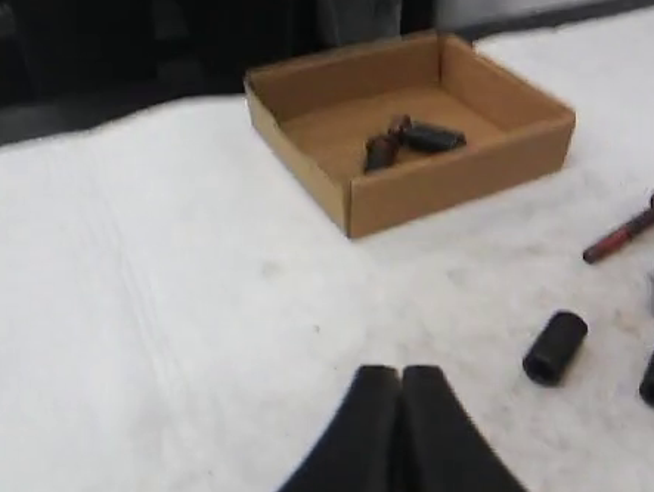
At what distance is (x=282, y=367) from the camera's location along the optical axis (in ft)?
1.023

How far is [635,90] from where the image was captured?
49.1cm

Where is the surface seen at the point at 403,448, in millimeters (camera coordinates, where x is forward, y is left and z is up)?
(98, -10, -27)

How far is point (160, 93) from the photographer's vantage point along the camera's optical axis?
1.669ft

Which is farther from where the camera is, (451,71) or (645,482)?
(451,71)

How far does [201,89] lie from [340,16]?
4.653 feet

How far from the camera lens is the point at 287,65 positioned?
1.608ft

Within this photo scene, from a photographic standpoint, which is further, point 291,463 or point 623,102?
point 623,102

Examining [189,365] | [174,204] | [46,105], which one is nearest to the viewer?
[189,365]

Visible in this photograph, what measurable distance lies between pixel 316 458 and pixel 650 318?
0.279 meters

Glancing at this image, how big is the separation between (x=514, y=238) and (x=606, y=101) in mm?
172

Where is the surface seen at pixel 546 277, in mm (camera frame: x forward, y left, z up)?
(348, -107, -15)

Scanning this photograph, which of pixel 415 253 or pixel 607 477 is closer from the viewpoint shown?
pixel 607 477

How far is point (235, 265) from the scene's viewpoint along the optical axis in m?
0.364

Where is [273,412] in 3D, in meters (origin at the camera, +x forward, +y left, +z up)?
(0.294, 0.021, -0.066)

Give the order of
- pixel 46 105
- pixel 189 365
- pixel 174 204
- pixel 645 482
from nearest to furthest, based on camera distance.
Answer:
pixel 645 482
pixel 189 365
pixel 174 204
pixel 46 105

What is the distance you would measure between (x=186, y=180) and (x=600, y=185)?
0.236 meters

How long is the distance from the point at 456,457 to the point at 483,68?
1.397ft

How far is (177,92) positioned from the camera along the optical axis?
50.8 centimetres

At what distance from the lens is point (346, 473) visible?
0.084 meters

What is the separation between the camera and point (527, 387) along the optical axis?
0.296 meters

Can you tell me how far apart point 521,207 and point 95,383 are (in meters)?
0.229

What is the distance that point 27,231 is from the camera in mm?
391
